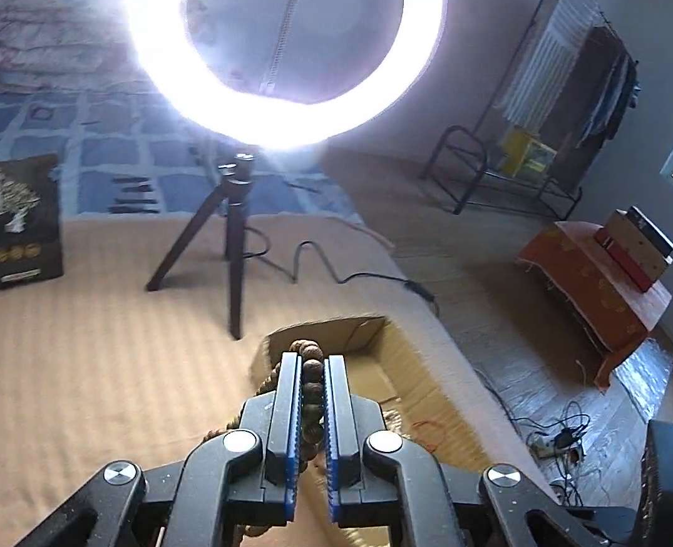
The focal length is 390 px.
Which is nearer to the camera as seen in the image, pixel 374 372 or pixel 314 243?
pixel 374 372

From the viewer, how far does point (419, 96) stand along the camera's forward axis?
6.265ft

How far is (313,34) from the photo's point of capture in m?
0.279

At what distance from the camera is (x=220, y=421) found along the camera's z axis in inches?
13.26

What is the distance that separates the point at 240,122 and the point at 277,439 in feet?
0.956

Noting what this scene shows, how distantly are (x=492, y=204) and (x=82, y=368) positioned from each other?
2.322m

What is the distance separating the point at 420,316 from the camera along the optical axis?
0.585m

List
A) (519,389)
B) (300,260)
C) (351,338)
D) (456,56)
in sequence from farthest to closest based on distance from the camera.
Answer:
(456,56)
(519,389)
(300,260)
(351,338)

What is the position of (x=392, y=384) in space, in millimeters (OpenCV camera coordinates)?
(67, 131, 442)

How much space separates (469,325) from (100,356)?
110.9 cm

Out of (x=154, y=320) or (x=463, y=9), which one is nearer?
(x=154, y=320)

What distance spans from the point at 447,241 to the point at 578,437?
3.203 feet

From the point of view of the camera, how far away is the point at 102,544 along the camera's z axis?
4.3cm

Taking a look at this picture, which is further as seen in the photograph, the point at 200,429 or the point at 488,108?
the point at 488,108

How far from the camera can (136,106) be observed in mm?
797

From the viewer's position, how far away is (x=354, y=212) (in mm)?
772

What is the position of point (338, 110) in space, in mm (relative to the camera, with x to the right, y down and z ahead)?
(3, -149, 331)

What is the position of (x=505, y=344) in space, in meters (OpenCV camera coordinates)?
(0.575, 0.240, 1.206)

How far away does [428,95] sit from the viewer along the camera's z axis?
6.331 ft

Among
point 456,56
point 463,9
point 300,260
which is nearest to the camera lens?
point 300,260

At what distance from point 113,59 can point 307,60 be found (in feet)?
2.657

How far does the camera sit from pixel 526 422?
95.8cm

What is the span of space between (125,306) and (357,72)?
344mm
